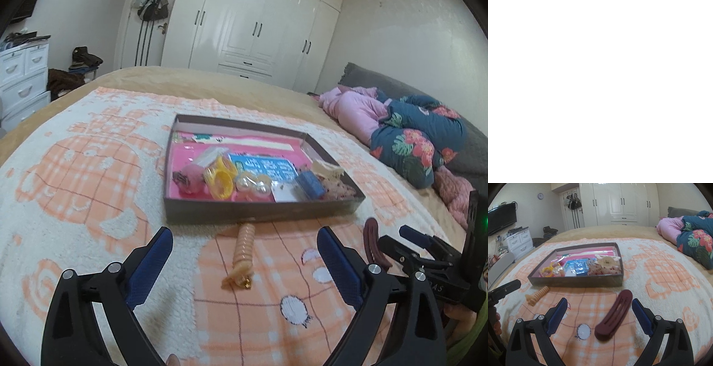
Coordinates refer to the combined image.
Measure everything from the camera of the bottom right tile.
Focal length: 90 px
Answer this for the image: the maroon hair clip at (x=614, y=315) closer to the camera than the peach spiral hair clip at (x=537, y=295)? Yes or no?
=> Yes.
Answer this for the image: the dark shallow box at (x=577, y=280) closer to the camera than the surface at (x=588, y=222)? Yes or no?
=> Yes.
Answer this for the image: the surface at (x=603, y=219) closer to the camera than the surface at (x=554, y=233)? Yes or no?
=> No.
Answer this for the image: the surface at (x=551, y=271) closer to the camera than the surface at (x=657, y=238)? Yes or no?
=> Yes.
Answer this for the image: the surface at (x=553, y=280) closer to the camera than the surface at (x=595, y=223)? Yes or no?
=> Yes.
Roughly how far is the maroon hair clip at (x=614, y=315) from the surface at (x=551, y=271) in the actual scene? Tell me briefly.
=> distance from the maroon hair clip at (x=614, y=315) to the surface at (x=551, y=271) is roughly 22.7cm
